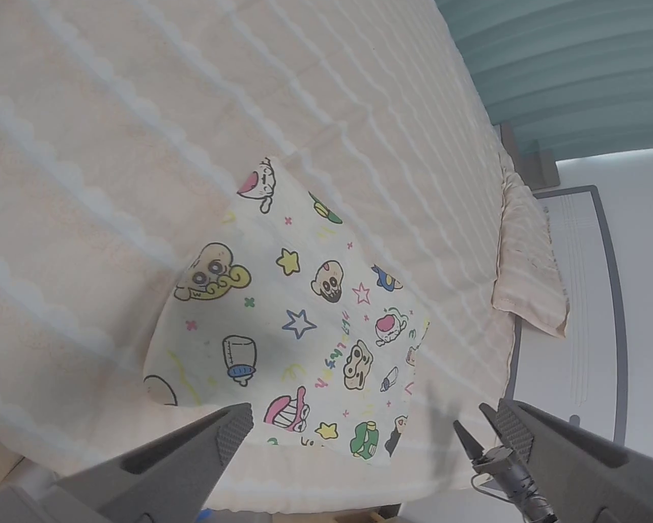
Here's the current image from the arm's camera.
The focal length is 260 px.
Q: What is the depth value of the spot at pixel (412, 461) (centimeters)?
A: 35.2 cm.
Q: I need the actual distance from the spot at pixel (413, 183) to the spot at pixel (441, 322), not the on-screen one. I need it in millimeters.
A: 254 mm.
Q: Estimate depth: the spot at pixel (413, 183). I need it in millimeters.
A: 420 mm.
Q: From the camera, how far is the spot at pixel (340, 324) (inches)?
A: 9.5 in.
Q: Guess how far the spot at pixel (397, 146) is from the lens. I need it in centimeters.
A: 40.0 cm.
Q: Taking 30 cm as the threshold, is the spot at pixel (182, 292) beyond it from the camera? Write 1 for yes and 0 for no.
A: 0
